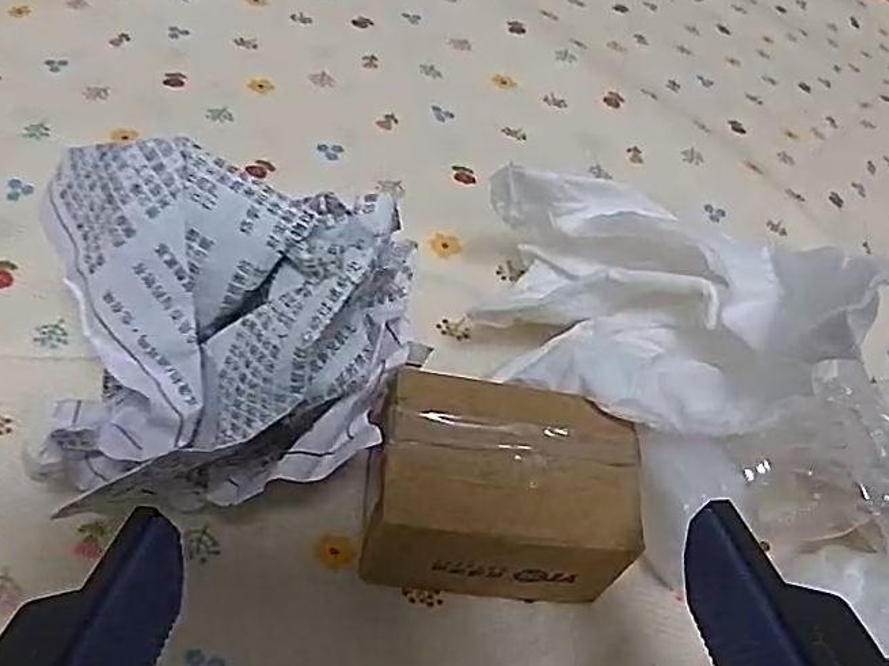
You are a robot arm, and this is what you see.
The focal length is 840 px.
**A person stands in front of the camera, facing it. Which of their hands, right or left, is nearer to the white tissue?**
left

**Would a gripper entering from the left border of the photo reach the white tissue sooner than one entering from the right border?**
no

